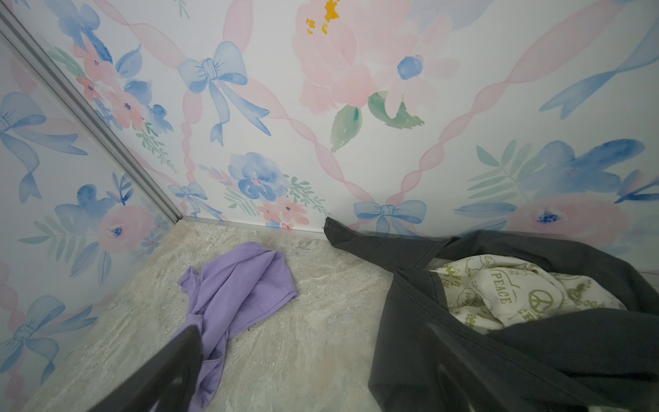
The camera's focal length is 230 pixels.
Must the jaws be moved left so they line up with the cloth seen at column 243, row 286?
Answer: Yes
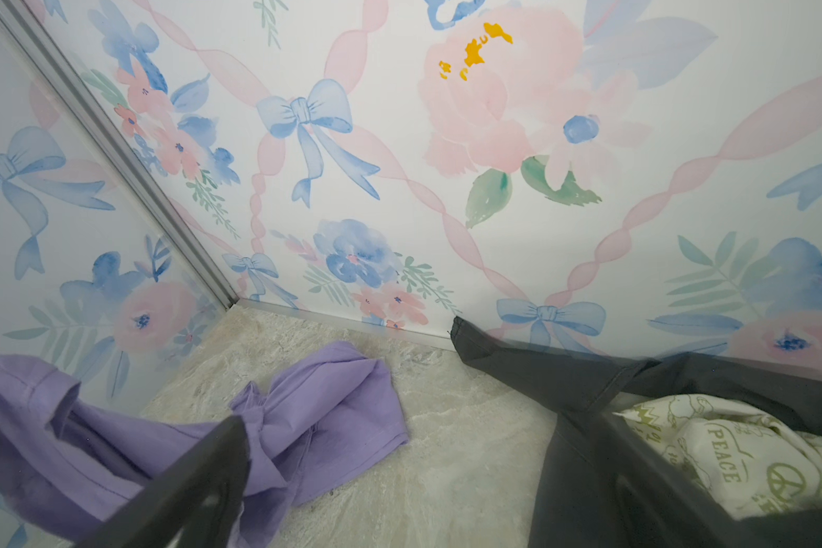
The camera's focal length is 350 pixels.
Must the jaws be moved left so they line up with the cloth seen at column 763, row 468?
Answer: No
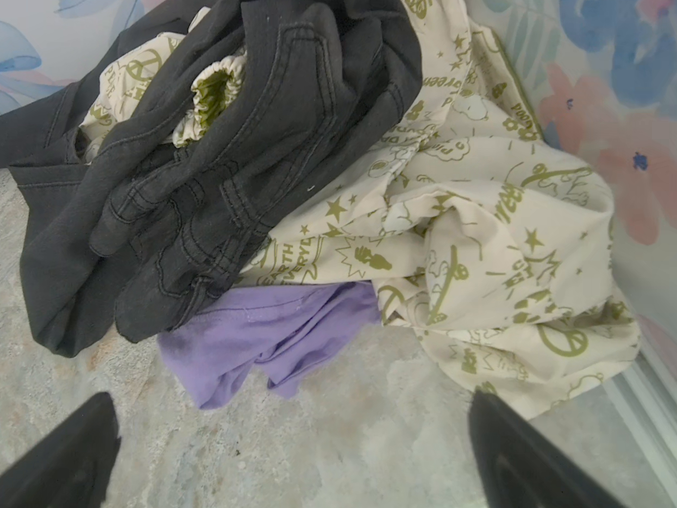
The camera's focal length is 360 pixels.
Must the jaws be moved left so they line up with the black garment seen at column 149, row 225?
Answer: Yes
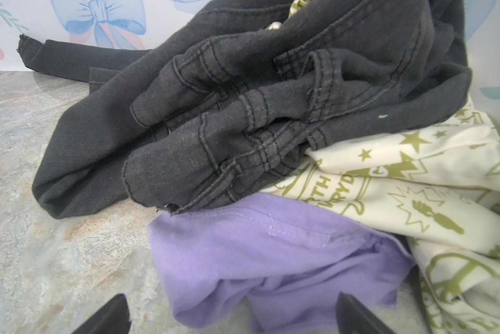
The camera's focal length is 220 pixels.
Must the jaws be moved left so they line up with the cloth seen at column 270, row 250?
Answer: No
